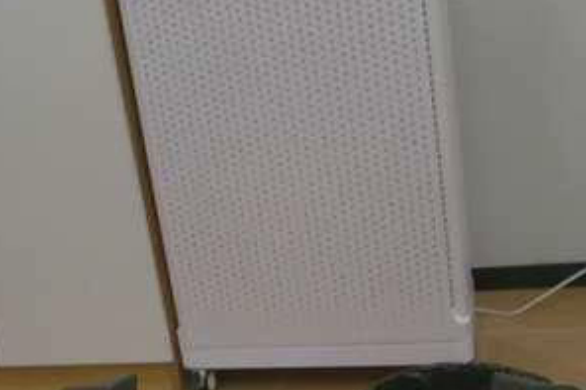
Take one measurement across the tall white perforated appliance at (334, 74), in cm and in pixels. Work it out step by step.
Actual size ≈ 54.6 cm
Opposite edges: (139, 111), (449, 54)
Size in the image = √((449 - 139)² + (111 - 54)²) = 315 px
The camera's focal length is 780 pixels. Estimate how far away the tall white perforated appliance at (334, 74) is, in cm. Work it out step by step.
Depth = focal length · actual size / size in the image = 780 · 54.6 / 315 = 135.2 cm
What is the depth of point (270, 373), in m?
1.590
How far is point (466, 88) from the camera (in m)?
1.705
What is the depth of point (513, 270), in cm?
180.9
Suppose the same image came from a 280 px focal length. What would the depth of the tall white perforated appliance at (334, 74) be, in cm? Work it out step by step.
Depth = focal length · actual size / size in the image = 280 · 54.6 / 315 = 48.5 cm
